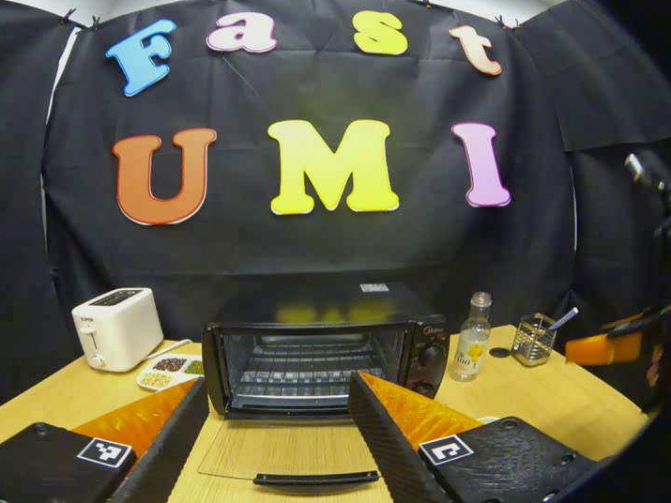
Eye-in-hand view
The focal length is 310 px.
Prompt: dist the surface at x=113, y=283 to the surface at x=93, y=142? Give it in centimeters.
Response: Somewhere around 50.6 centimeters.

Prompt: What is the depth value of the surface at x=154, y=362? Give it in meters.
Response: The camera is 0.510 meters from the surface at x=154, y=362.

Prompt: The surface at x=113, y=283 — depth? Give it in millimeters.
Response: I'd estimate 690 millimeters.

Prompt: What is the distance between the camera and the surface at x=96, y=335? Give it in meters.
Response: I'd say 0.428 meters.

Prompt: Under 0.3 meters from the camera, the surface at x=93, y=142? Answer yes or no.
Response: No

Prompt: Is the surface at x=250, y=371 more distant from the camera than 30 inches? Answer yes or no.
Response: No

